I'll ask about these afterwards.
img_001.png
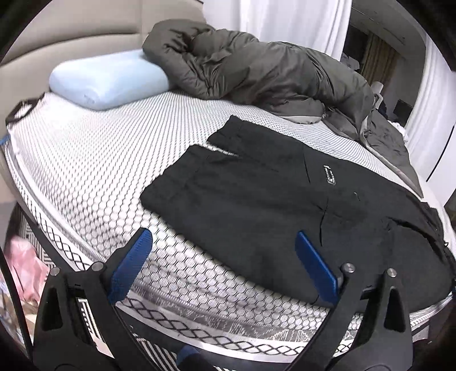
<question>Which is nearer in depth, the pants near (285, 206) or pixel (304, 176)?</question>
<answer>The pants near (285, 206).</answer>
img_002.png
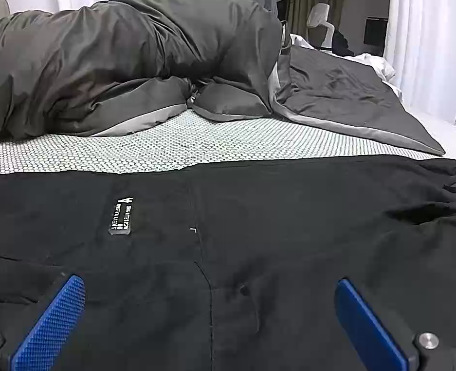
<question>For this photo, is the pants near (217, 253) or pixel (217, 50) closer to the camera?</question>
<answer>The pants near (217, 253).</answer>
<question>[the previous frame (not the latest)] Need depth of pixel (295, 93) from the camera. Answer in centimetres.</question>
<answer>Approximately 62.7cm.</answer>
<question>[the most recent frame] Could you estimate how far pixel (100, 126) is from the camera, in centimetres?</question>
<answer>Approximately 62.0cm.</answer>
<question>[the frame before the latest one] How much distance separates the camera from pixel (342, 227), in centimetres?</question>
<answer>Approximately 23.3cm.</answer>
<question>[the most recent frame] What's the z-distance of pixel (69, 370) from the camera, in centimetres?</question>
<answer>Approximately 14.5cm.</answer>
